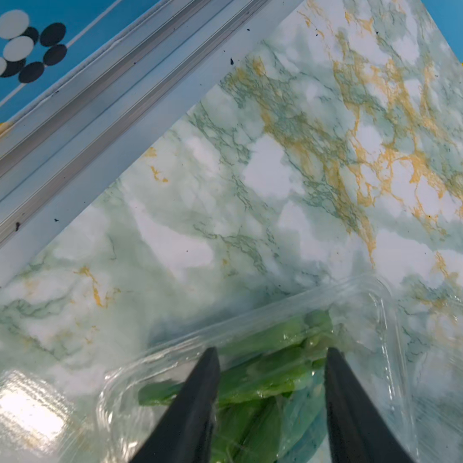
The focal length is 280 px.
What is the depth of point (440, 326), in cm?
28.6
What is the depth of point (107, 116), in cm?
20.8
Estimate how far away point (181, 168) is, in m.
0.204
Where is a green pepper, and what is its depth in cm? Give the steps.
Location: (257, 456)
Edges: (249, 430), (278, 445)
Size in pixels = √((278 − 249)² + (445 − 430)²) = 33 px
Physical size ≈ 2.0 cm
Distance from the camera = focal length × physical size ÷ size in pixels = 280 × 2.0 ÷ 33 = 17.0 cm
